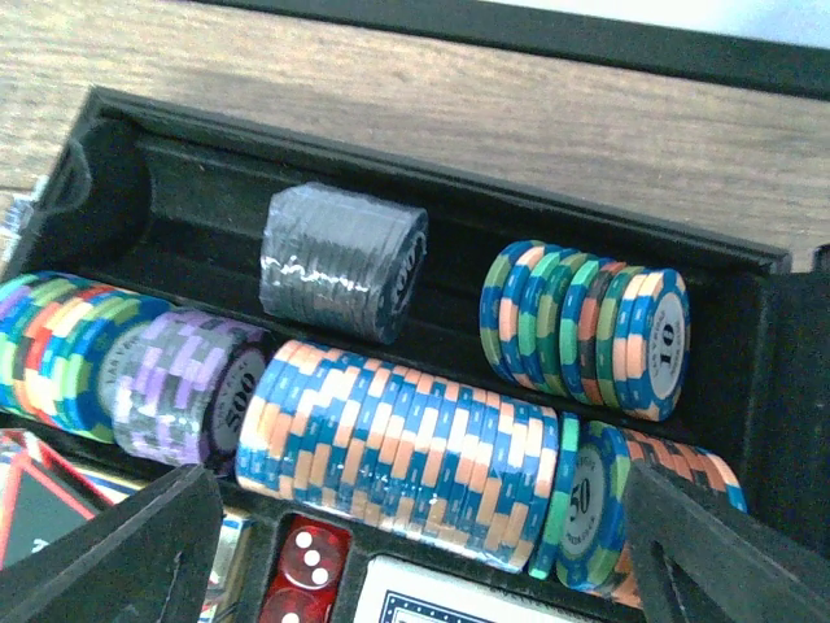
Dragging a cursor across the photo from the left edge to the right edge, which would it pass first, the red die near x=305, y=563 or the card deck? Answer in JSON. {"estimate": "the red die"}
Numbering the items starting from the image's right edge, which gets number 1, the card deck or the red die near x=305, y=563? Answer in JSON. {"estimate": "the card deck"}
